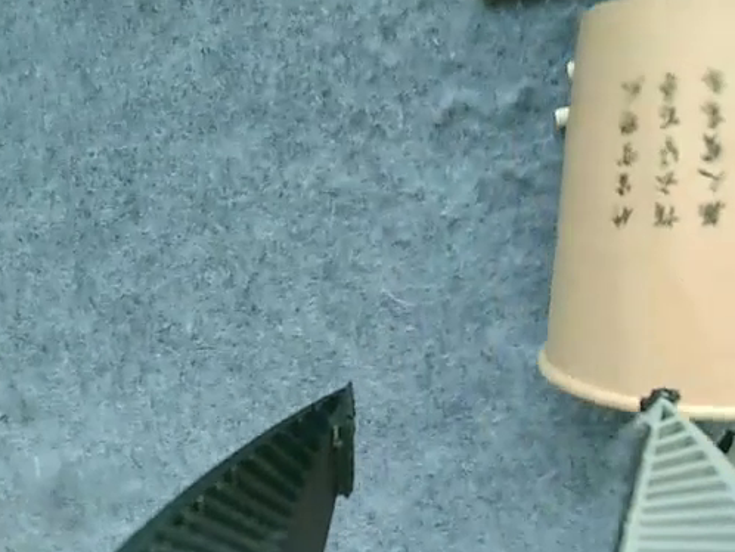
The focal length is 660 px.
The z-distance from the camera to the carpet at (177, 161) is 23.4 centimetres.
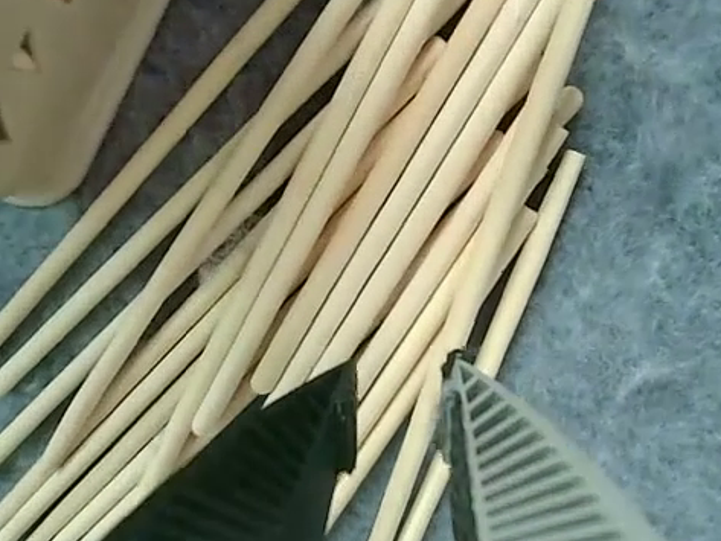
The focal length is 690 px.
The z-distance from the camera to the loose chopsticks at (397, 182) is 15.2 centimetres.
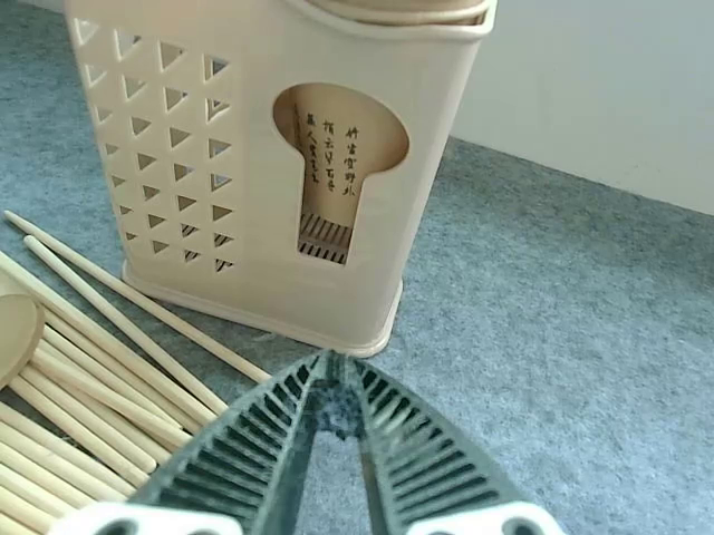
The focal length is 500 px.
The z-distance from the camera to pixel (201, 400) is 21.6 centimetres.
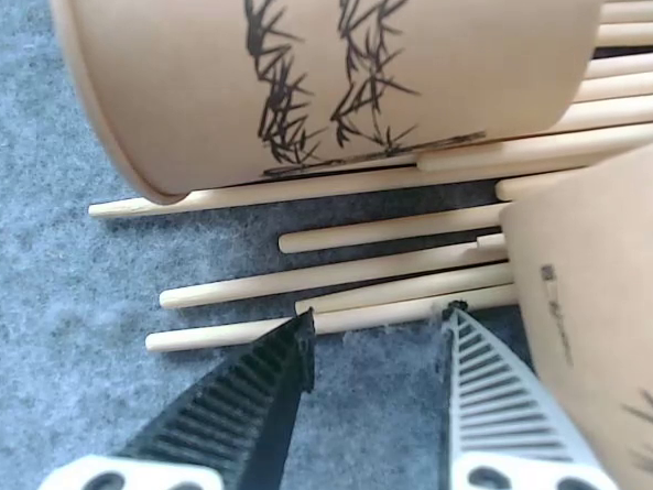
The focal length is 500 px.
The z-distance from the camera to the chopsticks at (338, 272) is 13.7 centimetres.
